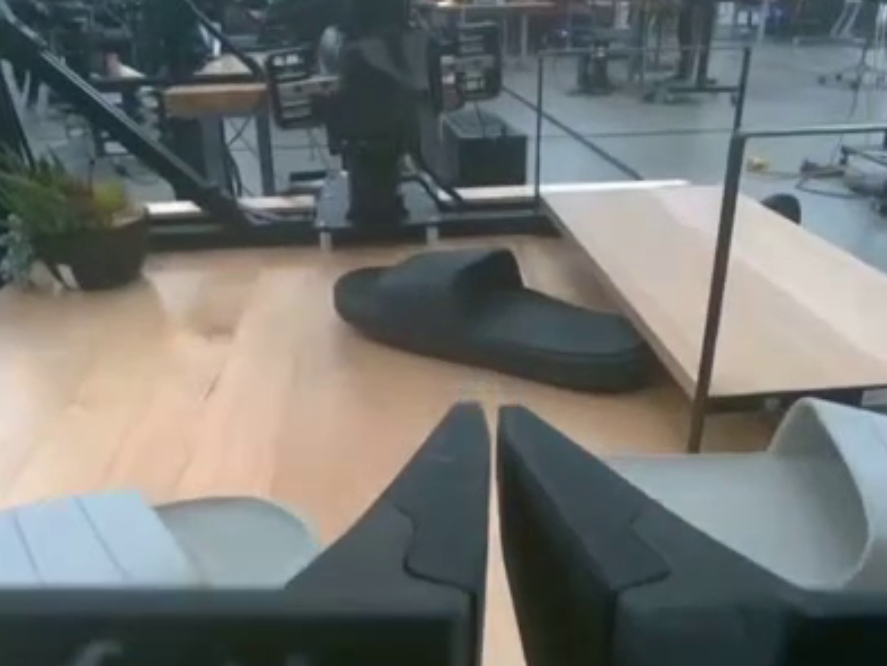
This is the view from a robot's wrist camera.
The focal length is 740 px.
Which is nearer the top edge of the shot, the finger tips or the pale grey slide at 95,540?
The finger tips are closer to the top edge than the pale grey slide at 95,540.
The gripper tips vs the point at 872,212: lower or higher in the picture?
In the picture, the gripper tips appear lower than the point at 872,212.
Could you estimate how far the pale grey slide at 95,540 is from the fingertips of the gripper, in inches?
Estimated at 8.5 inches.
